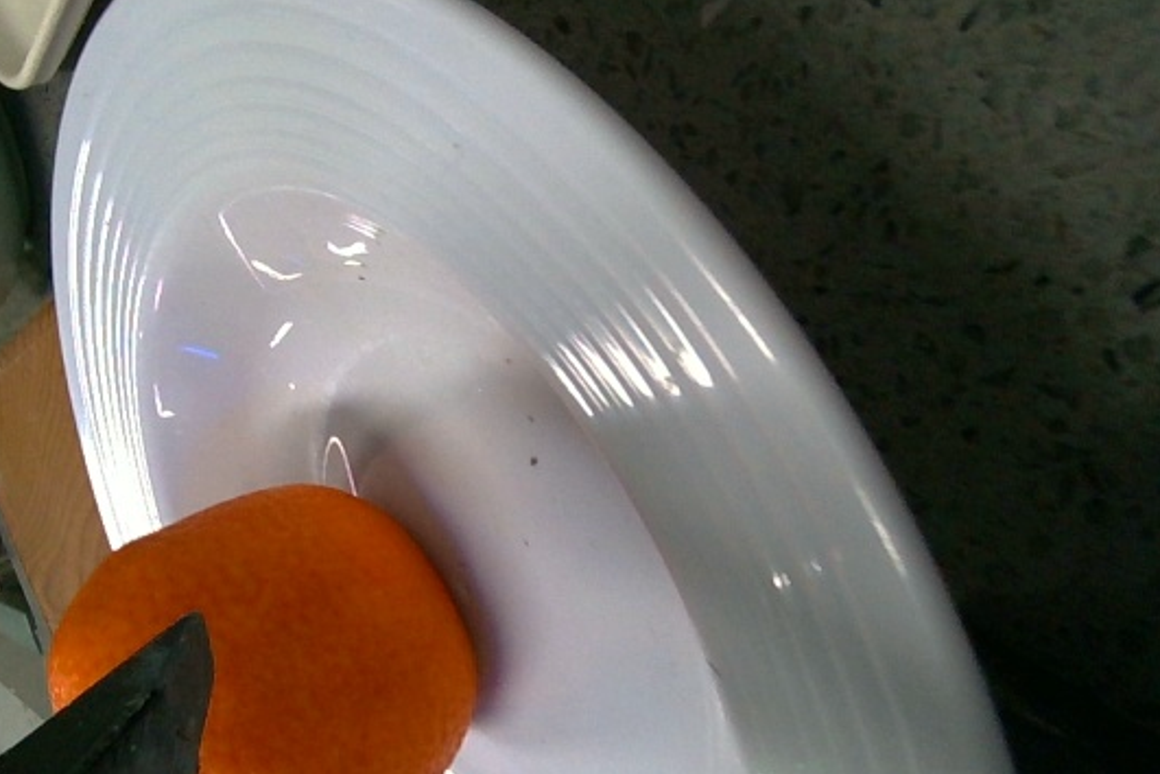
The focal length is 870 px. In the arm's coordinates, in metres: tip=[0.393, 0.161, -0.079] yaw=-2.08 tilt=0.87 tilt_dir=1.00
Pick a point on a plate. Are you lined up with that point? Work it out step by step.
Plate: at (374, 259)
Going straight down, the gripper lands at: (681, 557)
Gap right in the image ≈ -0.055 m
Gap up in the image ≈ 0.029 m
Image right, in the arm's axes = (cos(yaw), sin(yaw)) = (cos(-2.08), sin(-2.08)) = (-0.487, -0.873)
Image up, in the arm's axes = (-sin(yaw), cos(yaw)) = (0.873, -0.487)
Move = gap right × image right + gap up × image up = -0.055 × (-0.487, -0.873) + 0.029 × (0.873, -0.487) = (0.052, 0.034) m
Goal = tip + move = (0.393, 0.161) + (0.052, 0.034) = (0.445, 0.195) m
Distance to move = √(0.052² + 0.034²) = 0.062 m
Lined up (within 0.02 m)? 0.062 ≥ 0.02, so no
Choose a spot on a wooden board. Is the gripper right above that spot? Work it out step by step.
Wooden board: at (20, 423)
Going straight down, the gripper lands at: (681, 557)
Gap right in the image ≈ -0.374 m
Gap up in the image ≈ -0.123 m, ignoring height (the point only appears above the landing spot because of the viewpoint)
Image right, in the arm's axes = (cos(yaw), sin(yaw)) = (cos(-2.08), sin(-2.08)) = (-0.487, -0.873)
Image up, in the arm's axes = (-sin(yaw), cos(yaw)) = (0.873, -0.487)
Move = gap right × image right + gap up × image up = -0.374 × (-0.487, -0.873) + (-0.123) × (0.873, -0.487) = (0.075, 0.386) m
Goal = tip + move = (0.393, 0.161) + (0.075, 0.386) = (0.468, 0.547) m
Distance to move = √(0.075² + 0.386²) = 0.393 m
Lined up (within 0.02 m)? 0.393 ≥ 0.02, so no
